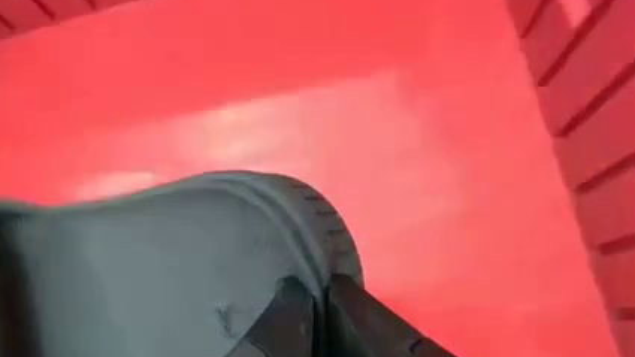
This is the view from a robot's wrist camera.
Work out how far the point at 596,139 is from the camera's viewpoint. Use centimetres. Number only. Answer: 23.1
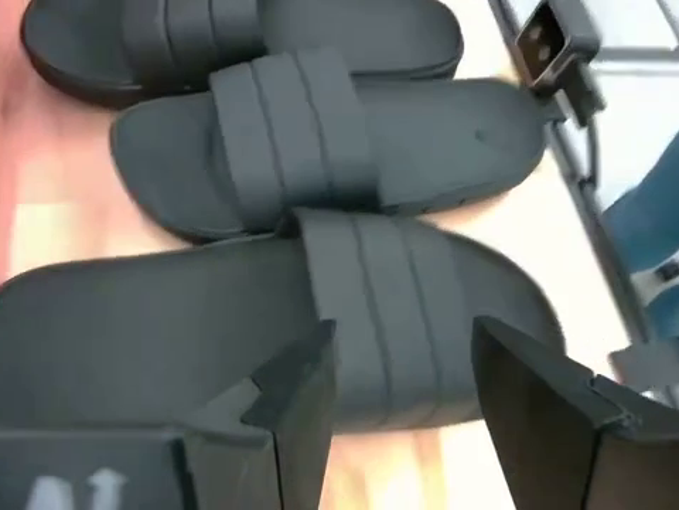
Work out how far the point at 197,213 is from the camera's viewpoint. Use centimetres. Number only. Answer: 23.5
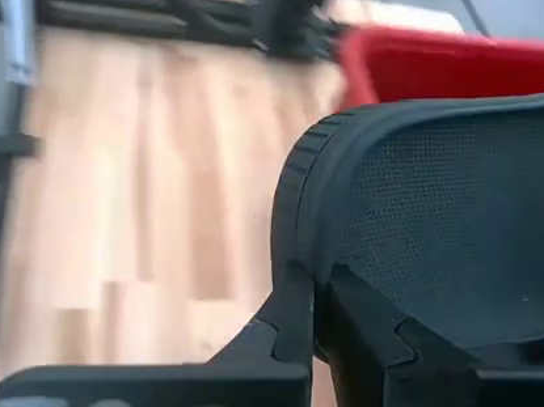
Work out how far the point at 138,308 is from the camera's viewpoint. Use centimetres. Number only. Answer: 44.1
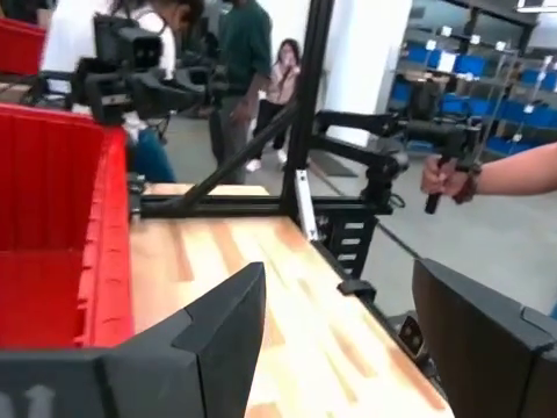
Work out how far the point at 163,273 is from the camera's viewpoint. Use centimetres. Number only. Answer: 57.9
